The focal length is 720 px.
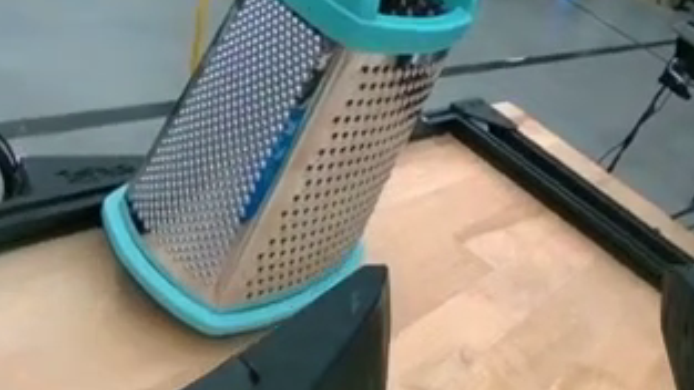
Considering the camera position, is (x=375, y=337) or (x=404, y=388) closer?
(x=375, y=337)

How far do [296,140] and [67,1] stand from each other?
245.7 cm

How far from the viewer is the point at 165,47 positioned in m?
2.516

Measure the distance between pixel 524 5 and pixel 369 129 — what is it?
16.103 ft

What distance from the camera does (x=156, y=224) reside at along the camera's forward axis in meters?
0.402

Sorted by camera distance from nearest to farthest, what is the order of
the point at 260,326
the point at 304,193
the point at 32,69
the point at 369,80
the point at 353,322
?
the point at 353,322 < the point at 369,80 < the point at 304,193 < the point at 260,326 < the point at 32,69

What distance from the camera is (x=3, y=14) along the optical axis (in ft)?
7.598

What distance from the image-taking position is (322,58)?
32.3 cm

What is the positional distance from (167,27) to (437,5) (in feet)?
7.918

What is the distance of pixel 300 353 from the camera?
78 mm

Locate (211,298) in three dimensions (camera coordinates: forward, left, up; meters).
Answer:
(0.394, 0.069, -0.054)

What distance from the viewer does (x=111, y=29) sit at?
8.163 ft

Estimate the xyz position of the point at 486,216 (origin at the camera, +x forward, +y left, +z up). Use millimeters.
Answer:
(638, -127, -19)

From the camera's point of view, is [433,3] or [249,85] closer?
[249,85]

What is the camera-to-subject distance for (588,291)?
0.595 meters

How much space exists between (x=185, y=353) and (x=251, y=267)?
6.1 centimetres

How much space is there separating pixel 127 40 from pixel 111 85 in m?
0.308

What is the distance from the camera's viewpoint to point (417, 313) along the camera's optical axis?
0.495m

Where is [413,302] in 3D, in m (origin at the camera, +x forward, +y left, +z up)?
(0.502, -0.048, -0.075)

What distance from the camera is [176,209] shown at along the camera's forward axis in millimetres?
392

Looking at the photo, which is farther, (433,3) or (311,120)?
(433,3)

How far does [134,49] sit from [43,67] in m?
0.330

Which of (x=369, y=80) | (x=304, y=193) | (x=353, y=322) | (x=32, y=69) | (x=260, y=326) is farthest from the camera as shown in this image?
(x=32, y=69)
